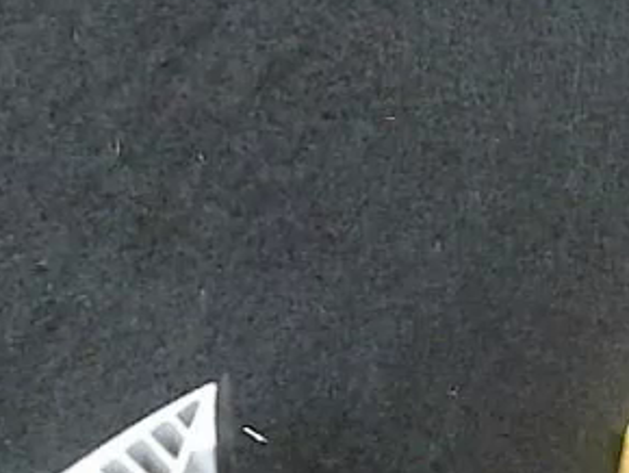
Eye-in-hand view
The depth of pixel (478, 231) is 197mm.
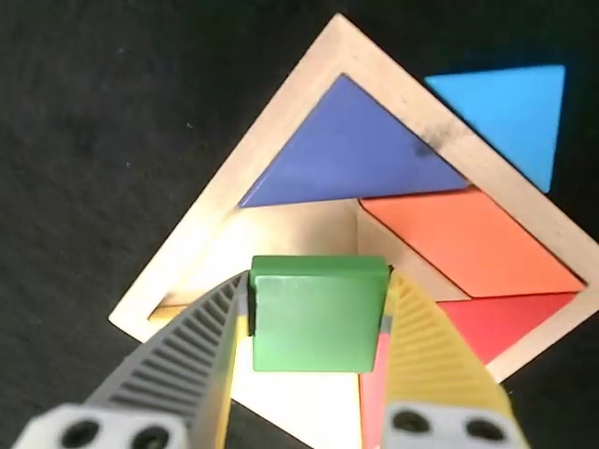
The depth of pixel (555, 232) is 128mm.
